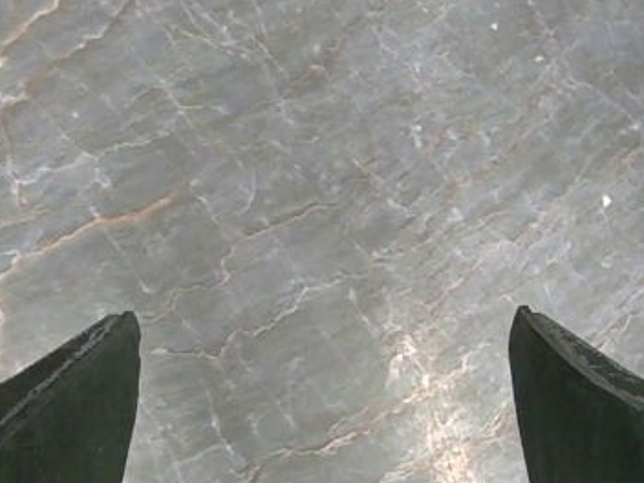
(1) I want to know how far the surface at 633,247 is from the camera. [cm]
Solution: 36.4
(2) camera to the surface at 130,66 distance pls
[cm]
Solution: 33.5
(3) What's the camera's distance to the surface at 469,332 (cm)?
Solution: 34.5
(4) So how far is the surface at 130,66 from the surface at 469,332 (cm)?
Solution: 18.5
